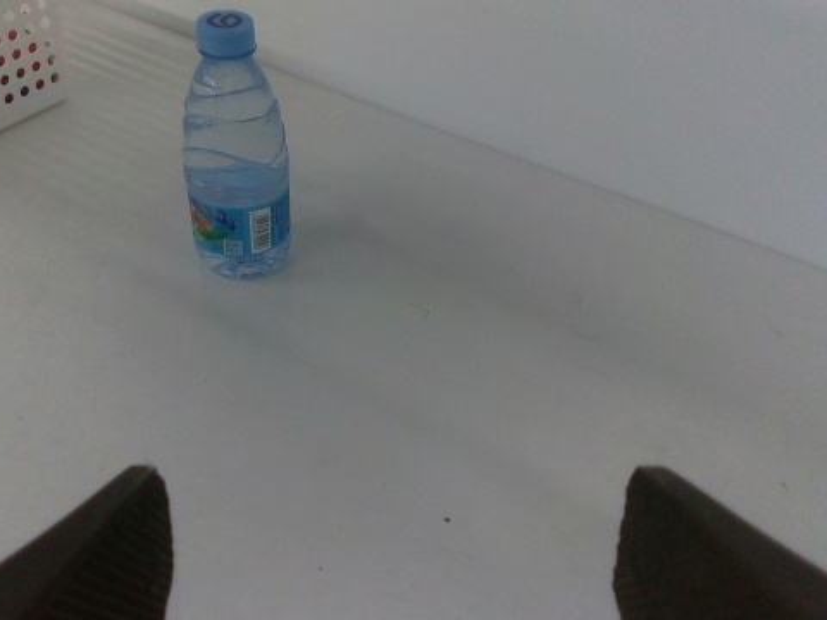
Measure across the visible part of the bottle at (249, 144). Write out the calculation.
True size ≈ 5.9 cm
Opposite edges: (185, 144), (285, 144)
Apparent size = 285 - 185 = 100 px
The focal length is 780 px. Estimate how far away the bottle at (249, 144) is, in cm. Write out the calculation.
Depth = focal length × true size / apparent size = 780 × 5.9 / 100 = 46.0 cm
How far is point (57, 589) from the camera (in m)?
0.081
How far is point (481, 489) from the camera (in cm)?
41.3
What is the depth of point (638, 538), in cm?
11.1
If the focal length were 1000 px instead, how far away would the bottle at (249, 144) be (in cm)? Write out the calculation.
Depth = focal length × true size / apparent size = 1000 × 5.9 / 100 = 59.0 cm
